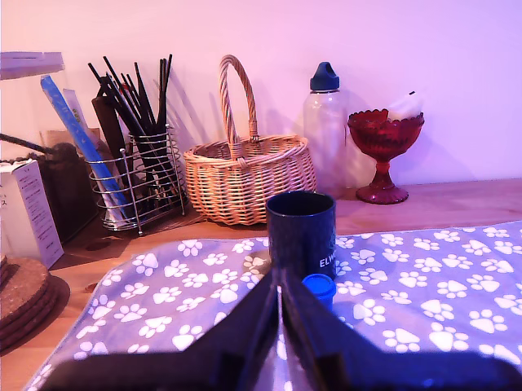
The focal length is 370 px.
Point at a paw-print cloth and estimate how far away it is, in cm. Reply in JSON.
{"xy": [428, 289], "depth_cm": 40.5}
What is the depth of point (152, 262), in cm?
47.8
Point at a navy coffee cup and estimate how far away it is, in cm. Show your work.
Location: (302, 231)
Edge pixels: (269, 235), (335, 234)
Size in pixels = √((335 − 269)² + (235 − 234)²) = 66 px
Real size ≈ 7.2 cm
Depth = focal length × real size ÷ size in pixels = 370 × 7.2 ÷ 66 = 40.4 cm
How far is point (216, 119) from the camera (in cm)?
70.6
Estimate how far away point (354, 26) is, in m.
0.622
